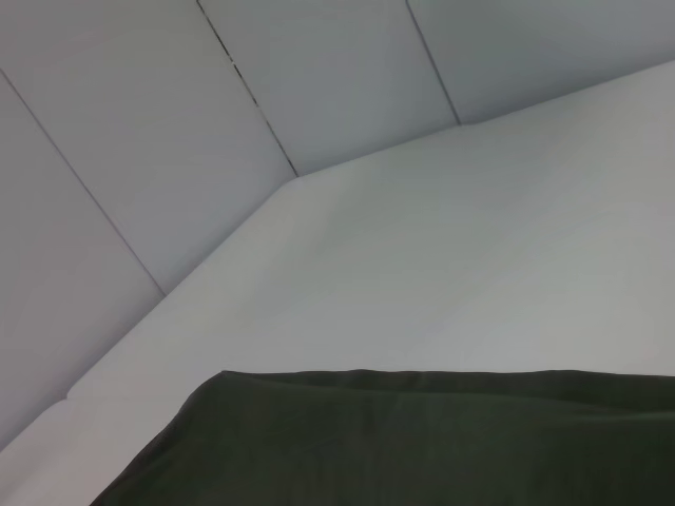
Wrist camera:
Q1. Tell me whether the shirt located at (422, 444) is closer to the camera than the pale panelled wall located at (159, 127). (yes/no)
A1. Yes

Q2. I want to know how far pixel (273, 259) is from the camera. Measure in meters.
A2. Roughly 0.898 meters.

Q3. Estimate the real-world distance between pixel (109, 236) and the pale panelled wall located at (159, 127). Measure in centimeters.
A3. Just about 20.5 centimeters.

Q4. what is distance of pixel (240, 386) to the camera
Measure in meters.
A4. About 0.625 meters.

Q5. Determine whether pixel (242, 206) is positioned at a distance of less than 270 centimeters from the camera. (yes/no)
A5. Yes

